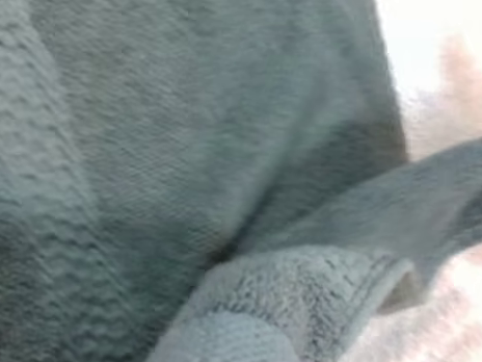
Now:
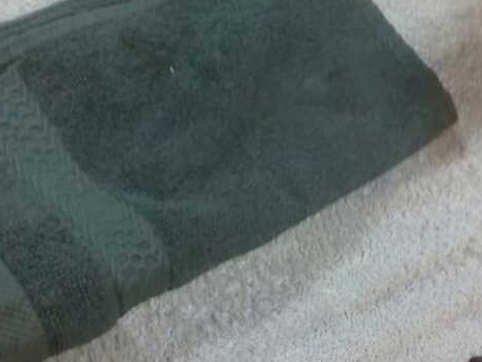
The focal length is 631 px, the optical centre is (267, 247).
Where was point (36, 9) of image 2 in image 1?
out of view
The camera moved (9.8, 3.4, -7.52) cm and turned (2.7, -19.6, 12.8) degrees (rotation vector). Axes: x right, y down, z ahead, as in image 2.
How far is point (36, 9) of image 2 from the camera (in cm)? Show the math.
Same point in image 1: out of view, so can't triangulate
Depth by eye ≈ 28.2 cm
